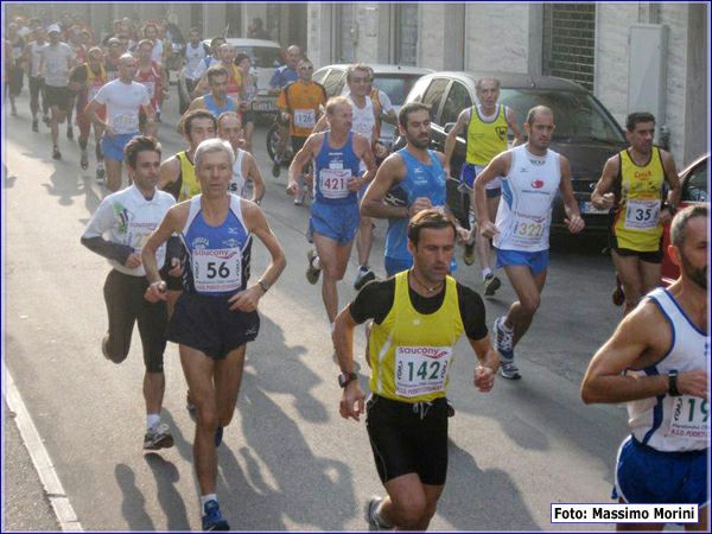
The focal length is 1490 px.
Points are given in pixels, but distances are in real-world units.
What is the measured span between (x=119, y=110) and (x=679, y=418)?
465 inches

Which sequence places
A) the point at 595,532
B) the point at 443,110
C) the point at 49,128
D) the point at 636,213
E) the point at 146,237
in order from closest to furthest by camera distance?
the point at 595,532 → the point at 146,237 → the point at 636,213 → the point at 443,110 → the point at 49,128

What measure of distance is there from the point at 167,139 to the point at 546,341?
1533 cm

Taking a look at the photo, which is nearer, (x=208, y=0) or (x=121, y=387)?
(x=121, y=387)

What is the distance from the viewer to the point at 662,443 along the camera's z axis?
5496 mm

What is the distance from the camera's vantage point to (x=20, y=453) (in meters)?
8.22

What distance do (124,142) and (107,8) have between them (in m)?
48.4

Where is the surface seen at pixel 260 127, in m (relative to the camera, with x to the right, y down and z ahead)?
(-1.83, -2.68, 28.52)

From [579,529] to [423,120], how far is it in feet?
11.0

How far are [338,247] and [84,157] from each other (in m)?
10.9

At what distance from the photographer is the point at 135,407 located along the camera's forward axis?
923 centimetres

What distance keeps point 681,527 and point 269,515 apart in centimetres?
224

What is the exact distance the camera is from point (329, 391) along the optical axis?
9586 mm

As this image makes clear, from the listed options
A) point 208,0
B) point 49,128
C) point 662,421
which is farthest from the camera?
point 208,0

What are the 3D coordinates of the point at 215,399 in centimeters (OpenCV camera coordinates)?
(-70, 65, 735)

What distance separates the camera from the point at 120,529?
277 inches

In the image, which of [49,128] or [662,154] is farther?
[49,128]

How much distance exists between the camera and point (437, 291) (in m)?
6.30

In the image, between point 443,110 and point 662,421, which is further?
point 443,110

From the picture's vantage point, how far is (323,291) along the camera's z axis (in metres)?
11.0

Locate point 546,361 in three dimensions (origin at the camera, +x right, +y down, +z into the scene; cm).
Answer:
(133, 66, 1041)

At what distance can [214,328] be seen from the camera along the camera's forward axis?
7465mm

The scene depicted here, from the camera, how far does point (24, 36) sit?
3669 centimetres
